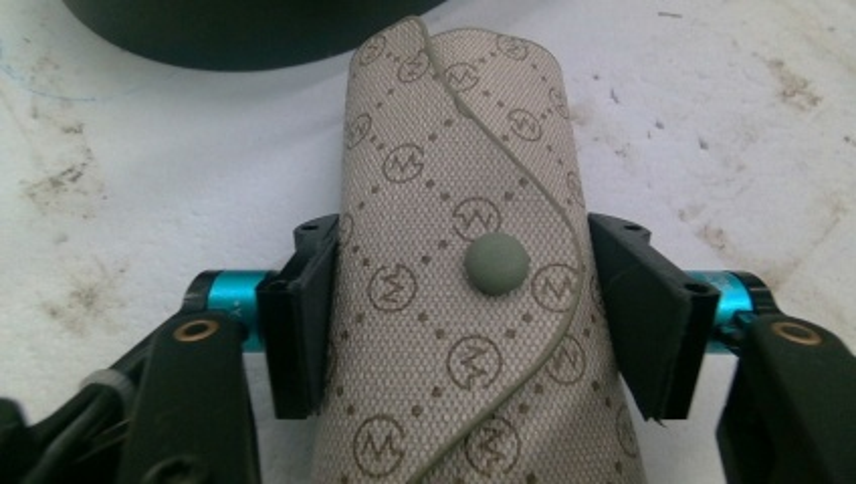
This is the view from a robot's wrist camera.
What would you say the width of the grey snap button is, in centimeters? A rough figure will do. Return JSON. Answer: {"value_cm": 1}
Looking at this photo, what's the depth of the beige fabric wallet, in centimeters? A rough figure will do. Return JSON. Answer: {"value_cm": 9}
